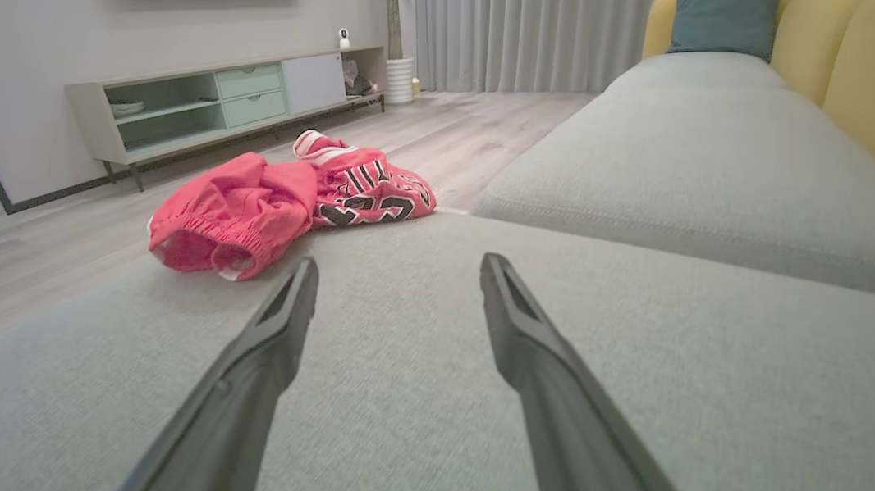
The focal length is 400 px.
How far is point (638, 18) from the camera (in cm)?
294.6
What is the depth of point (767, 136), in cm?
65.4
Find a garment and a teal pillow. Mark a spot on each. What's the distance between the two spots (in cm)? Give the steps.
Garment: pixel (226, 226), depth: about 34.6 cm
Teal pillow: pixel (726, 1), depth: about 195.9 cm
Difference across the image: about 217.0 cm
Depth difference = 195.9 - 34.6 = 161.3 cm
Total distance = sqrt(difference across the image^2 + depth difference^2) = sqrt(217.0^2 + 161.3^2) = 270.4 cm
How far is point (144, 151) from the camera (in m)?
1.892
